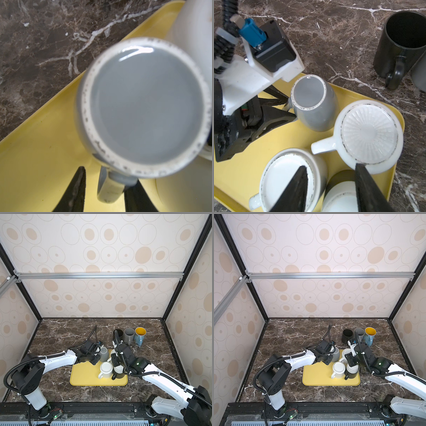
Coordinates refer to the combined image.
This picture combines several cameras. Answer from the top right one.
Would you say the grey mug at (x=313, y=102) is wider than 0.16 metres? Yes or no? no
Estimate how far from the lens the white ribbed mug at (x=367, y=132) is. Around 0.172 metres.
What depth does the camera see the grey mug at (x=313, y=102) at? About 0.181 metres.
